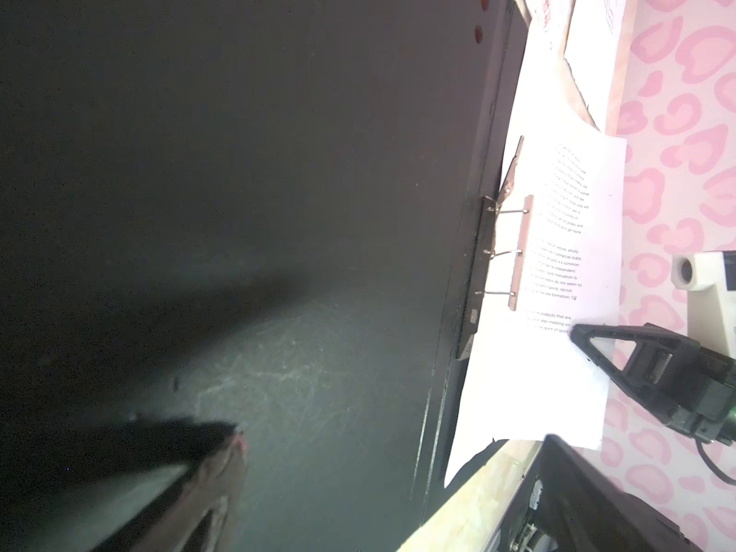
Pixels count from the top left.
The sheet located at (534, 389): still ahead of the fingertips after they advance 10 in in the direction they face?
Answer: no
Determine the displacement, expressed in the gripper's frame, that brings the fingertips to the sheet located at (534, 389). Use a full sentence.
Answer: It's 14.0 cm right, 13.1 cm down and 15.1 cm forward in the gripper's frame.
